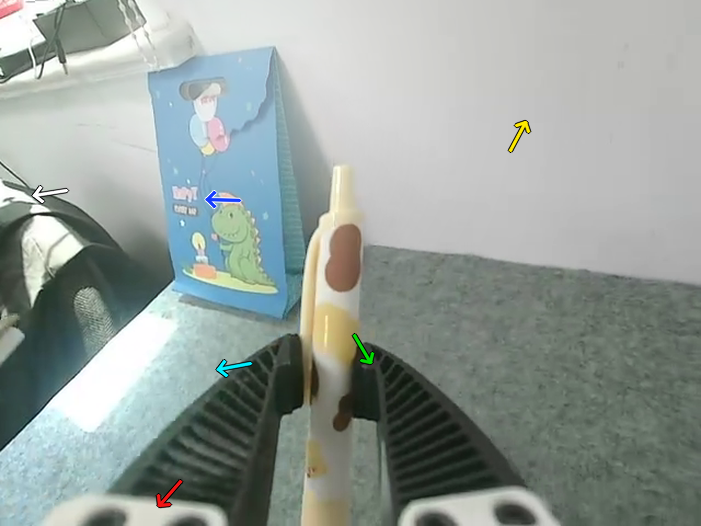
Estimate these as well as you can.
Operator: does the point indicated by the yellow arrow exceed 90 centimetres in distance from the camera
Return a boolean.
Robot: False
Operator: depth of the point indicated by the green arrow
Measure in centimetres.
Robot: 12.1 centimetres
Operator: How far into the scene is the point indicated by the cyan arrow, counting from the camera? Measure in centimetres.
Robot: 49.9 centimetres
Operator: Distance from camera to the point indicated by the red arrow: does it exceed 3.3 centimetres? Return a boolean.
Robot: True
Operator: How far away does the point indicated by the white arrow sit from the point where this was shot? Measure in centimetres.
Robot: 75.1 centimetres
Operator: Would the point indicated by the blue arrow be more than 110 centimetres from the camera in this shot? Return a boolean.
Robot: False
